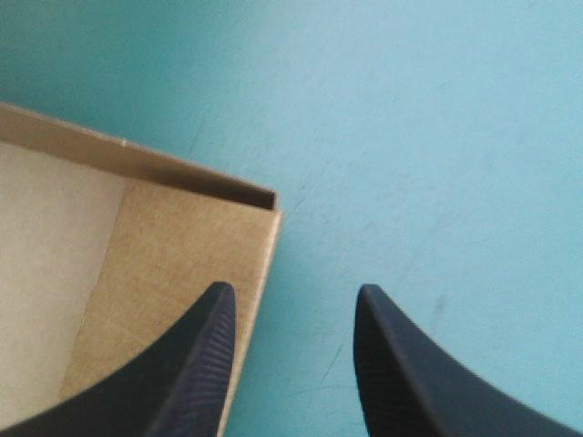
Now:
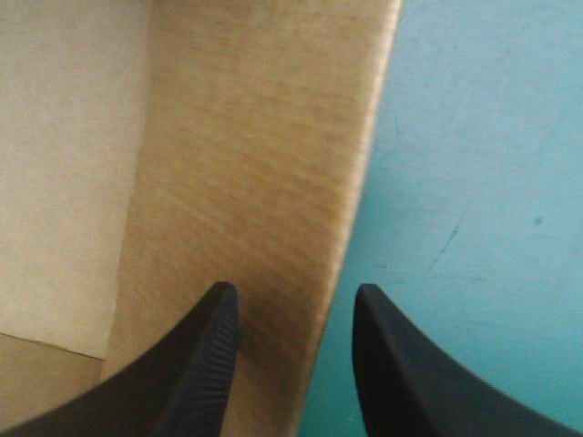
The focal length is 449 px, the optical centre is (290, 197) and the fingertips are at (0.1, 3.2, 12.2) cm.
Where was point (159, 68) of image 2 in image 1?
[125, 234]
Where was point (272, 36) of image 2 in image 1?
[208, 227]
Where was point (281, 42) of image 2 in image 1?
[213, 231]
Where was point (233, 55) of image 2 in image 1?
[182, 234]
